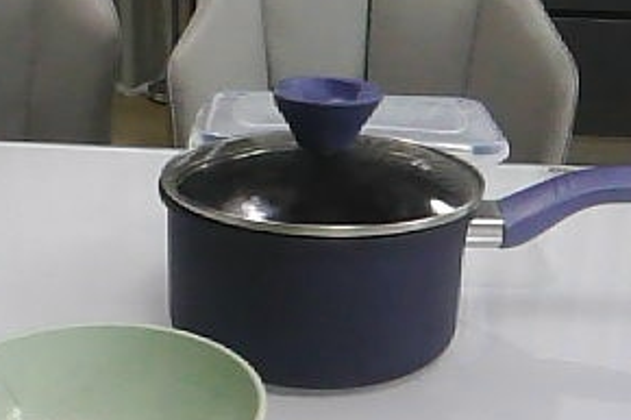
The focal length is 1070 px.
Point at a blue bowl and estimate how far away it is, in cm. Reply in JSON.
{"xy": [325, 112], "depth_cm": 54.2}
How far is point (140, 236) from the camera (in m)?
0.75
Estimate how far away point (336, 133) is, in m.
0.56
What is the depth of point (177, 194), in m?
0.55
